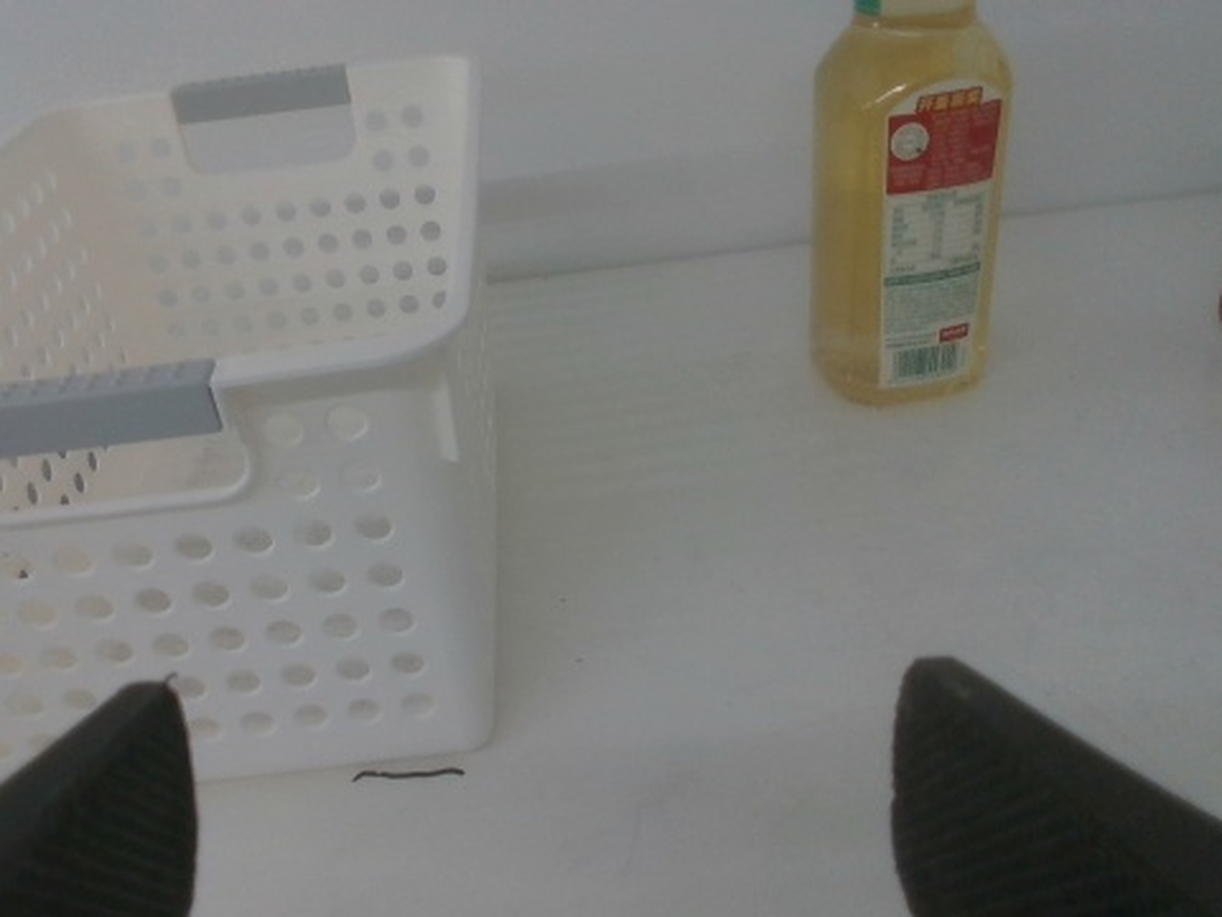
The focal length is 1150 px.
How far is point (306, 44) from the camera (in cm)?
57.0
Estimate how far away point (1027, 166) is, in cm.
61.2
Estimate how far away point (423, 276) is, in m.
0.51
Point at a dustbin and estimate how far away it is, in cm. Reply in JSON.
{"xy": [304, 485], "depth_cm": 26.3}
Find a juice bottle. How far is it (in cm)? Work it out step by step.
Pixel: (915, 220)
Endpoints: (815, 199), (1001, 204)
Apparent size = sqrt((1001 - 815)^2 + (204 - 199)^2) = 186 px
Actual size ≈ 6.4 cm
Distance = focal length * actual size / apparent size = 1150 * 6.4 / 186 = 39.6 cm
